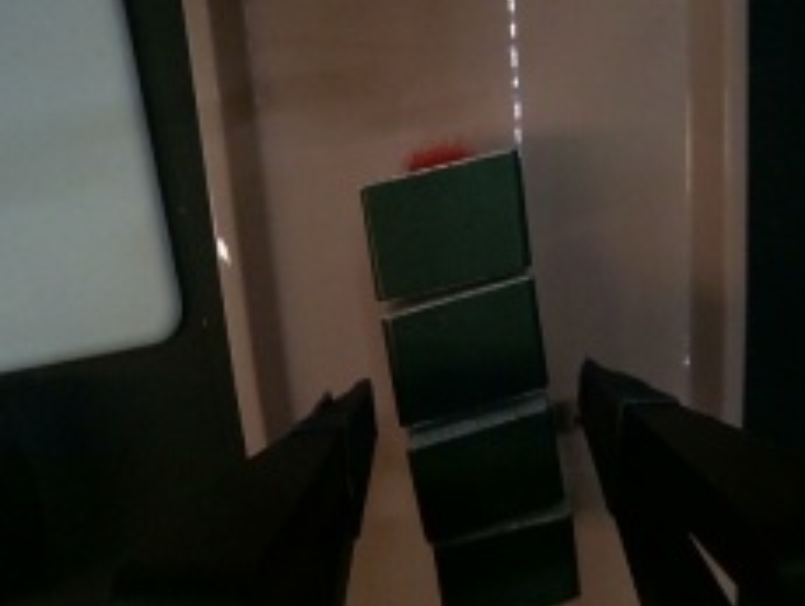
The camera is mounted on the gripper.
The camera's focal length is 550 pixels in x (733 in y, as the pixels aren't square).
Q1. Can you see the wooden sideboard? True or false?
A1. false

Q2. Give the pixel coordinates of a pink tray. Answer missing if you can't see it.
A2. (635, 99)

